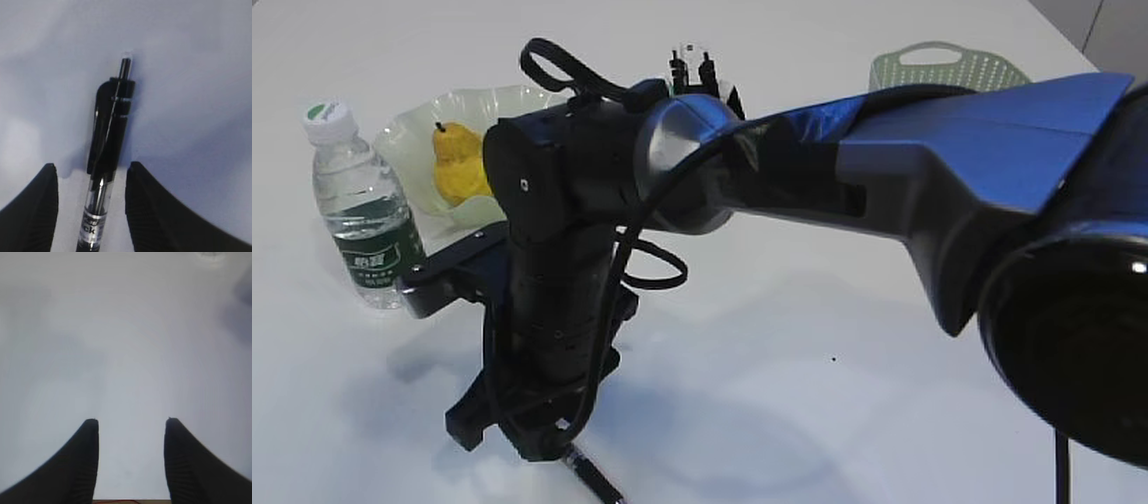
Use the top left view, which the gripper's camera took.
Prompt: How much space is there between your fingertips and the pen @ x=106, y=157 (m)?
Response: Around 0.010m, I'd say.

